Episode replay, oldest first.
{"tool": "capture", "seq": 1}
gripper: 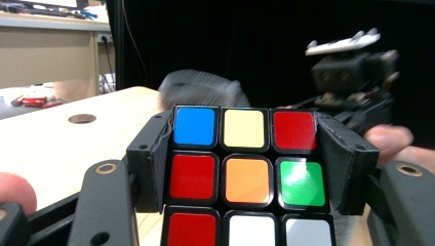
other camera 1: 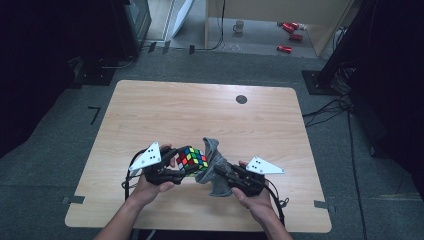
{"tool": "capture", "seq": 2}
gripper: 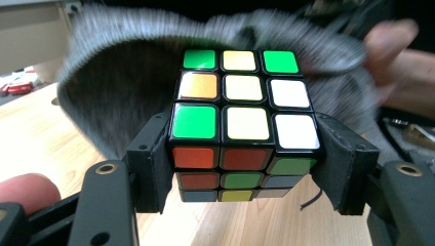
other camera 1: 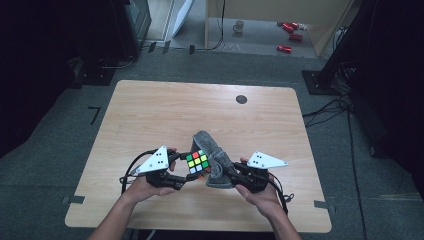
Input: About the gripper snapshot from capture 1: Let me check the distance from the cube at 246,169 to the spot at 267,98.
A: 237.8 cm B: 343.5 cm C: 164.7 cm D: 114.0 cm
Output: D
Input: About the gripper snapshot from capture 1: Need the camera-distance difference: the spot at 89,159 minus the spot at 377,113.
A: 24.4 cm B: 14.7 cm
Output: B
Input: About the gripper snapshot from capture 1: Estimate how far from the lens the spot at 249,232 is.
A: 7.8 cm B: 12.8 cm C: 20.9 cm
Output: A
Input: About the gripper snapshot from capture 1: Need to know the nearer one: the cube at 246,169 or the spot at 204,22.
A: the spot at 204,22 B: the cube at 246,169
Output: B
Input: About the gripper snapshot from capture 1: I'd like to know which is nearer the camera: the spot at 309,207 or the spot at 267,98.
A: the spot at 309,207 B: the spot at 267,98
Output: A
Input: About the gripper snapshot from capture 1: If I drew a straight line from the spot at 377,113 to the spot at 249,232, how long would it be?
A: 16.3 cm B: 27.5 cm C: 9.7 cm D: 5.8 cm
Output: A
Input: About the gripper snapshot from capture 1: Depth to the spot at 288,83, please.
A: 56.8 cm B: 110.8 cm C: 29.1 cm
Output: B
